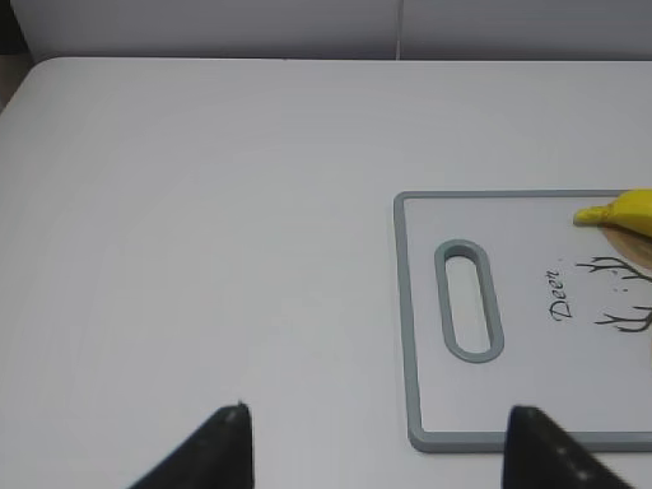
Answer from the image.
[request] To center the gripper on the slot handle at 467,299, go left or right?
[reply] right
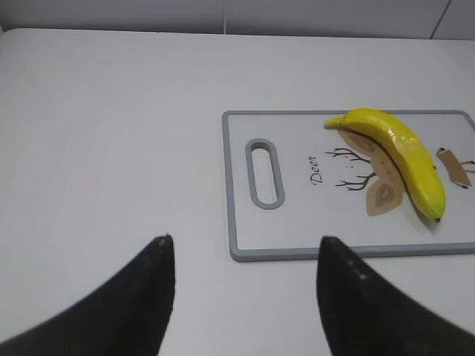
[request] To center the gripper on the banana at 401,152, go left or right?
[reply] right
